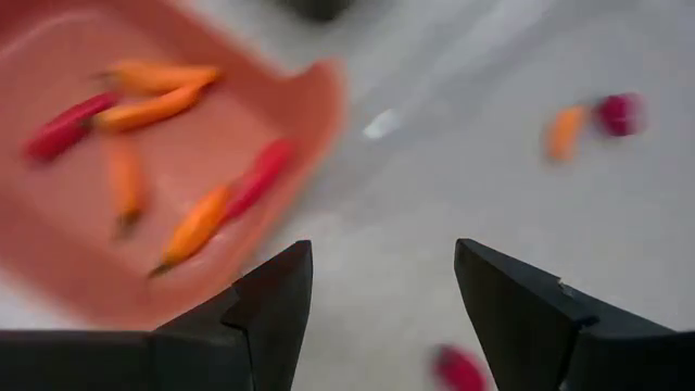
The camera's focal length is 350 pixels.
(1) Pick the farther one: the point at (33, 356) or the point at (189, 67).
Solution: point at (189, 67)
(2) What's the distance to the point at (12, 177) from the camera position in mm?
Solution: 183
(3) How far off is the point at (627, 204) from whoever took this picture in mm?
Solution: 295
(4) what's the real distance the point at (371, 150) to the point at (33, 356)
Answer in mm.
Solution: 223
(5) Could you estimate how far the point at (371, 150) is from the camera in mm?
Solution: 248
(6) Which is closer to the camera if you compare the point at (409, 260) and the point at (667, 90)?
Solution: point at (409, 260)
